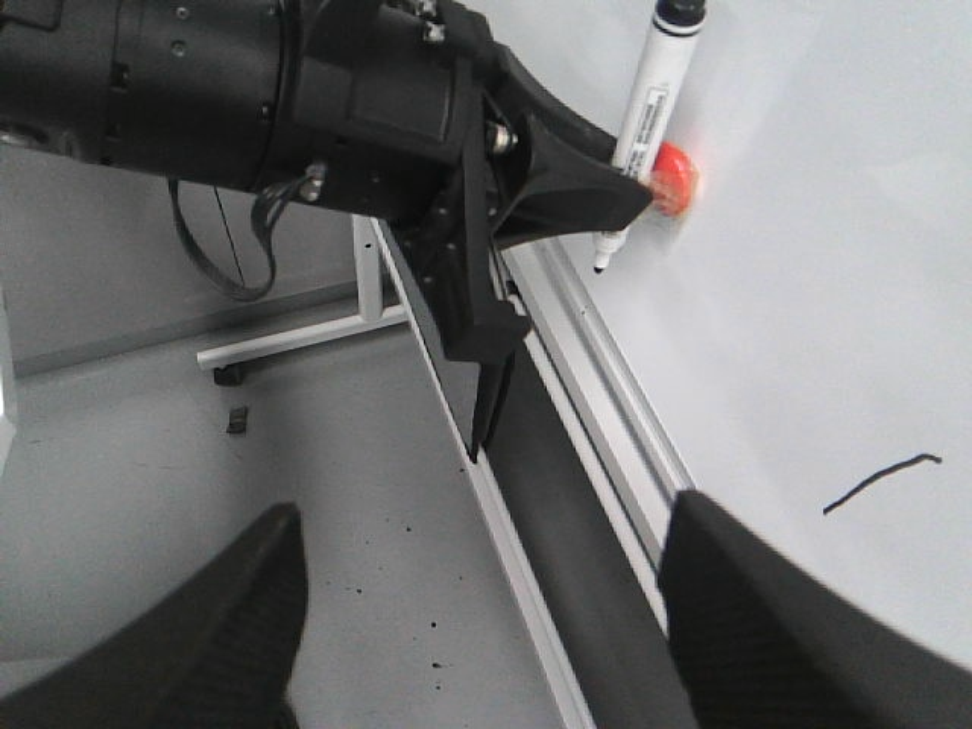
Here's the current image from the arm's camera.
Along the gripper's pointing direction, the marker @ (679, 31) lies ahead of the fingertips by 5.9 in.
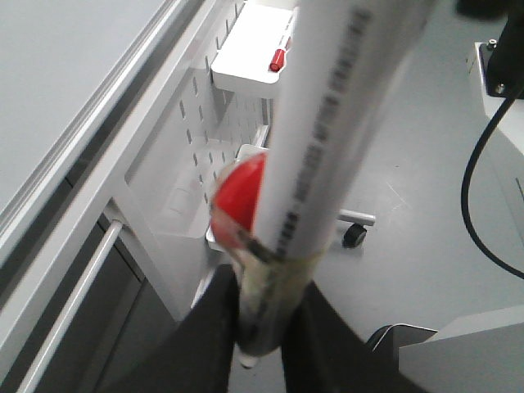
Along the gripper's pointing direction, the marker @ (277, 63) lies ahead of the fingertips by 17.5 in.
